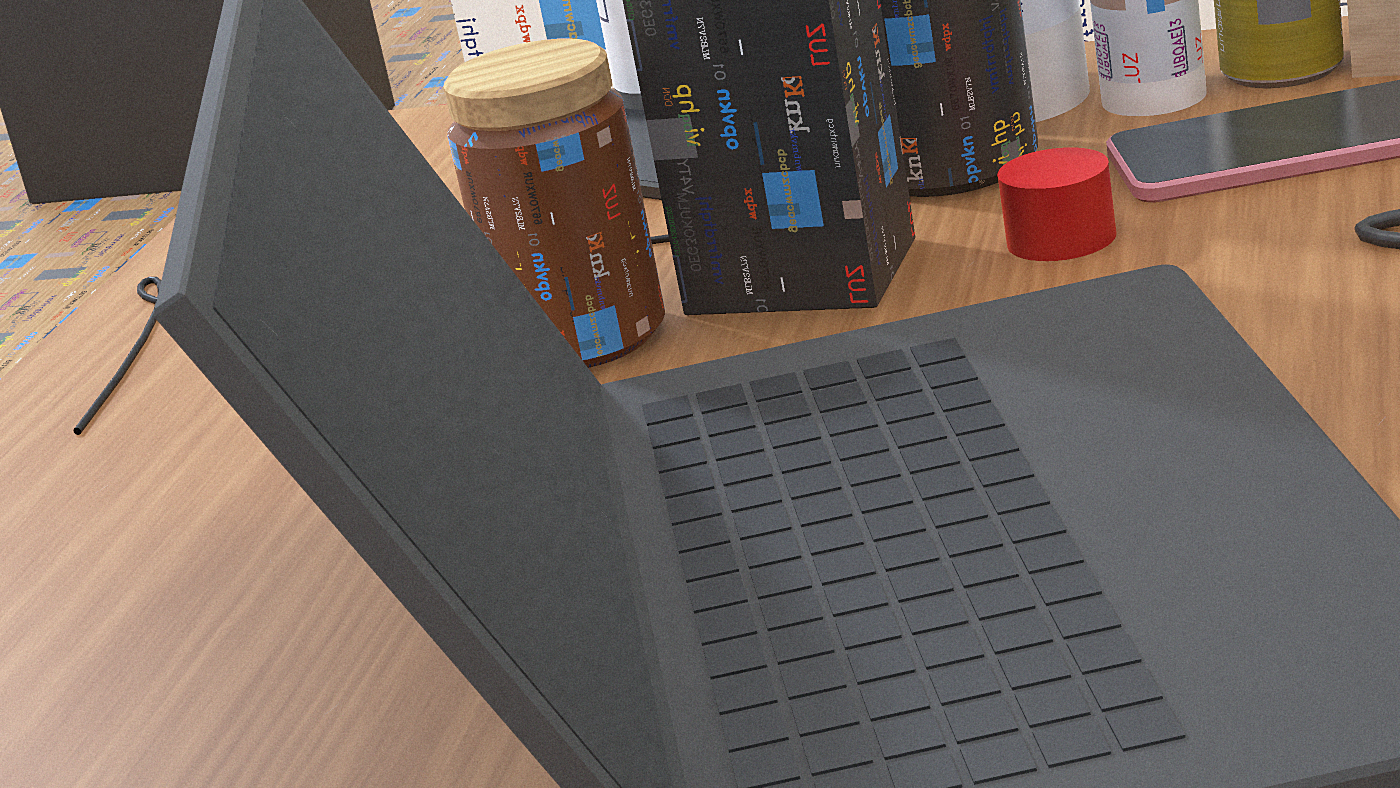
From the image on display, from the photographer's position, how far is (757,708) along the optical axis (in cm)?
65.2

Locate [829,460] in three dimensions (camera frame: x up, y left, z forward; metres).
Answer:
(-0.021, -0.041, 0.775)

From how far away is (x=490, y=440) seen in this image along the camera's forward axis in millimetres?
659

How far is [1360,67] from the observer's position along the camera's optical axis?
104.3 cm

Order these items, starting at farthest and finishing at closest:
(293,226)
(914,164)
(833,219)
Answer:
(914,164) > (833,219) > (293,226)

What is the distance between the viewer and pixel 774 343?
899 millimetres

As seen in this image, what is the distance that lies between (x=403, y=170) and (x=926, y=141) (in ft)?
0.936

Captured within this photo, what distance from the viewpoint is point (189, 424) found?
928 millimetres

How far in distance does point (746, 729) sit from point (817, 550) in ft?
0.309

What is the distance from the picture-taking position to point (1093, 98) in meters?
1.081

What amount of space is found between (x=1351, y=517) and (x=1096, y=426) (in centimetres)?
10.1

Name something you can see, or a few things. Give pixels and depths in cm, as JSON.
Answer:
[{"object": "jar", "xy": [558, 188], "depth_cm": 87.4}]

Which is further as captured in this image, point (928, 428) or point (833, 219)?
point (833, 219)

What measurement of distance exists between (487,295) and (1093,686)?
0.248 meters

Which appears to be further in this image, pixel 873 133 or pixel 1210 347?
pixel 873 133

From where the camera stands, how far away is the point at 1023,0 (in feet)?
3.422

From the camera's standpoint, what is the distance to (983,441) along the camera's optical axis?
0.768 meters

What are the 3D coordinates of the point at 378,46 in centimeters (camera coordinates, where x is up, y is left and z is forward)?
(54.1, 50.0, 378.8)
